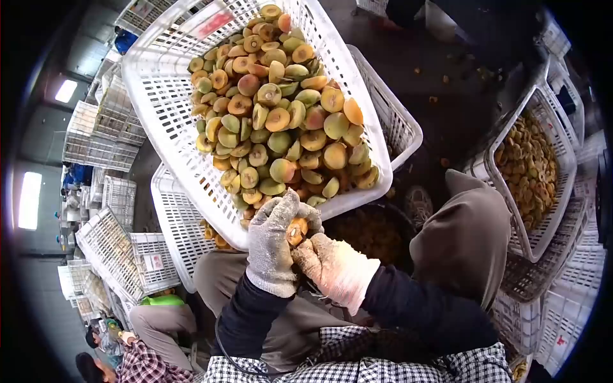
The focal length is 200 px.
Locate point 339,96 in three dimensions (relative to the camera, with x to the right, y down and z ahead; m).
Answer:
(0.049, -0.184, 0.321)

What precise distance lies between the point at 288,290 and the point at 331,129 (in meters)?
0.27

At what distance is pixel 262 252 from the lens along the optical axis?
0.21 m

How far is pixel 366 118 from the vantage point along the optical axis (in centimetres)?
29.1

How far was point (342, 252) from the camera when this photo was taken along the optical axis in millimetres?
215

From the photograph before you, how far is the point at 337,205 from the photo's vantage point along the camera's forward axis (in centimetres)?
37.1

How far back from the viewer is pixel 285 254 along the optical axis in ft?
0.71

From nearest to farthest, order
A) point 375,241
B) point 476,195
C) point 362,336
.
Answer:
1. point 476,195
2. point 362,336
3. point 375,241

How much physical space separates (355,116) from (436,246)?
248 millimetres

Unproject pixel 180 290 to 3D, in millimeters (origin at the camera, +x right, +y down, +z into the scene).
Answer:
(-951, 667, 1064)

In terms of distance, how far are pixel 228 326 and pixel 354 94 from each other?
40.5 centimetres

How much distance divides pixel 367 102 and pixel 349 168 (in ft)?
0.50

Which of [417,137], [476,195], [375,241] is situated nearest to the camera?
[476,195]

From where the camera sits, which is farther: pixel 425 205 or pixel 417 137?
pixel 425 205

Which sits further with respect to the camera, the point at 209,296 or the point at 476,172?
the point at 476,172

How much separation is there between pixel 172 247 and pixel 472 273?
2.821 ft

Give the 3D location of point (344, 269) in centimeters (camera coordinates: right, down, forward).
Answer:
(3.5, 7.9, 20.3)

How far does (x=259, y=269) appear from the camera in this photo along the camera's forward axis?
0.21 meters

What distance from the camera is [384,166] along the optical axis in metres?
0.33

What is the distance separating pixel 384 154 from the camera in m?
0.31

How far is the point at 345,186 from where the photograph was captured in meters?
0.40

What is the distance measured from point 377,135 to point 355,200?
0.414ft

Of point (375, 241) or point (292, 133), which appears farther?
point (375, 241)
